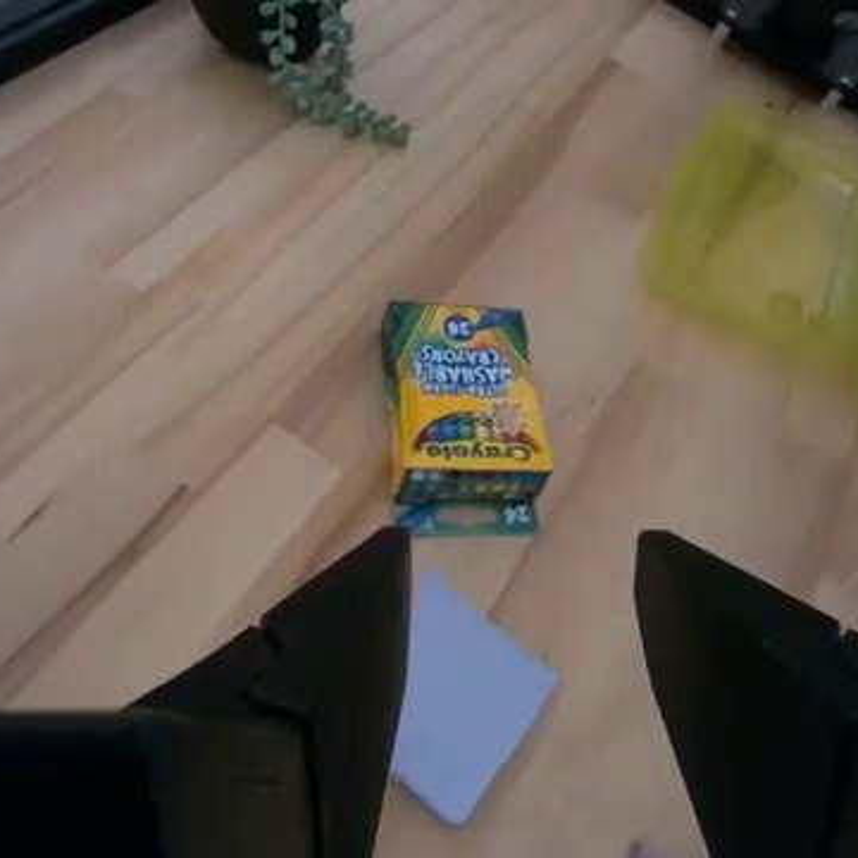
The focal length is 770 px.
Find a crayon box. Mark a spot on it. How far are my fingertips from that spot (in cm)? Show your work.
Where the fingertips would meet: pixel (534, 572), depth ≈ 11.0 cm
Crayon box: pixel (463, 411), depth ≈ 37.6 cm
Ahead = object depth − fingertip depth = 37.6 − 11.0 = 26.6 cm
Right of the fingertips ≈ -1.0 cm
Down from the fingertips ≈ -3.2 cm
Total distance = √(ahead² + right² + down²) = √(26.6² + (-1.0)² + (-3.2)²) = 26.8 cm
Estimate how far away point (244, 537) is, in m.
0.34
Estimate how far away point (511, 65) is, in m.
0.57
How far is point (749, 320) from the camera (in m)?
0.49
